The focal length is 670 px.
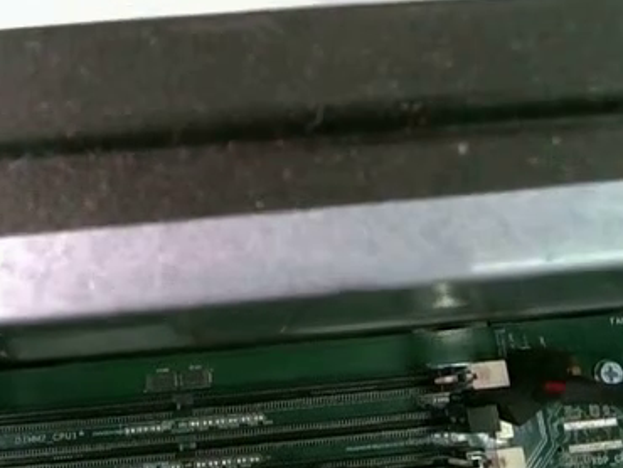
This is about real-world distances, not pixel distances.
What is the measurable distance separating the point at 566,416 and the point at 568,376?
0.028 meters

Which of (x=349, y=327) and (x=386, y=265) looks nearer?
(x=386, y=265)

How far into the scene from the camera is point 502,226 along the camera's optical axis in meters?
0.042

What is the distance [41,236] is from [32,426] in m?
0.153

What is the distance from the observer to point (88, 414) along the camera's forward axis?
6.85 inches

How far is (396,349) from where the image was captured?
188 millimetres

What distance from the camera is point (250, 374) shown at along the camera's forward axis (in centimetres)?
18.2

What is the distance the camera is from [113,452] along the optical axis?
6.79 inches

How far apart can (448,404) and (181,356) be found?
7.3 centimetres

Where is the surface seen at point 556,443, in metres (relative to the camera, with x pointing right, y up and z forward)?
(0.065, -0.056, 0.189)

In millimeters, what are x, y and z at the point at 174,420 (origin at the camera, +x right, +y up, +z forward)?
(-37, -49, 177)

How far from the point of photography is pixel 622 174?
0.044 metres

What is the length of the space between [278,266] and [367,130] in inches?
0.41

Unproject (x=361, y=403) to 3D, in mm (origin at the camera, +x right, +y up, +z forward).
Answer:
(13, -45, 183)

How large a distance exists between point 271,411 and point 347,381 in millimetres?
22

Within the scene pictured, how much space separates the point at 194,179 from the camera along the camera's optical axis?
0.040 meters

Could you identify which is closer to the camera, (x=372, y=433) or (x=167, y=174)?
(x=167, y=174)

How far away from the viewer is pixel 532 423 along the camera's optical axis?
7.40 inches

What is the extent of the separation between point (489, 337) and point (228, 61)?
167 millimetres

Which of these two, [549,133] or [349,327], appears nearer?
[549,133]

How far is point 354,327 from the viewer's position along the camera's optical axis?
18.4cm
